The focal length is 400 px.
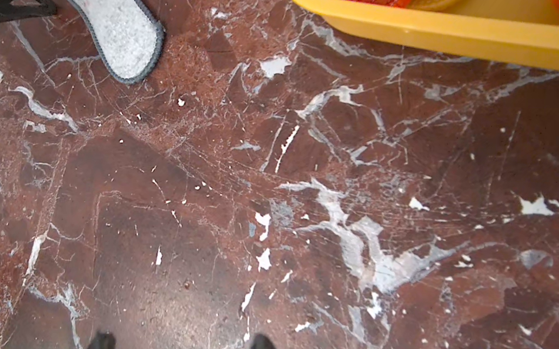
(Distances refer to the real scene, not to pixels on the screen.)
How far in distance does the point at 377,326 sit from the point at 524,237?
0.273ft

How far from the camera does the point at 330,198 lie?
264 mm

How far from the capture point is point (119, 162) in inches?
12.45

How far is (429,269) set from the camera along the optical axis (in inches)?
9.72

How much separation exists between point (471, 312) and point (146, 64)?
0.260 meters

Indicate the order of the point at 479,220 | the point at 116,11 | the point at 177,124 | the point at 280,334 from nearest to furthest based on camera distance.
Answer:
the point at 479,220
the point at 280,334
the point at 177,124
the point at 116,11

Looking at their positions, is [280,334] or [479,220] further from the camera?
[280,334]

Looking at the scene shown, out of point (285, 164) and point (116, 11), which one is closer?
point (285, 164)

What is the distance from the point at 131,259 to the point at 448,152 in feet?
0.741

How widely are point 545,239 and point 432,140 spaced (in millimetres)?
63

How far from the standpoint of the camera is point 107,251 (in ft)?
1.022

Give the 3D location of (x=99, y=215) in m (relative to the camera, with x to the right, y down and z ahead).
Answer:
(-0.153, 0.034, 0.317)

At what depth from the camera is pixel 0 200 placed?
1.179ft

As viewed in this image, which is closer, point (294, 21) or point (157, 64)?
point (294, 21)

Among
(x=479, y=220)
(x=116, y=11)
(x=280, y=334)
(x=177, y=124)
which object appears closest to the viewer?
(x=479, y=220)

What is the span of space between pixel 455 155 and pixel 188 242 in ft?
0.571

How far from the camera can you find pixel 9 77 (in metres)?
0.375

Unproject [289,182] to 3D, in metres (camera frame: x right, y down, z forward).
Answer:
(0.003, 0.004, 0.272)

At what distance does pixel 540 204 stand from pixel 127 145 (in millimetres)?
263

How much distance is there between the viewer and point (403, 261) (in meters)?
0.251

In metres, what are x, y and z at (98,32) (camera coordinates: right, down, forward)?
(-0.167, -0.123, 0.331)

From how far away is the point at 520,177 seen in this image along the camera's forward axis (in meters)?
0.239

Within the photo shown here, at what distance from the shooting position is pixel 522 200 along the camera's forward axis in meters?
0.238
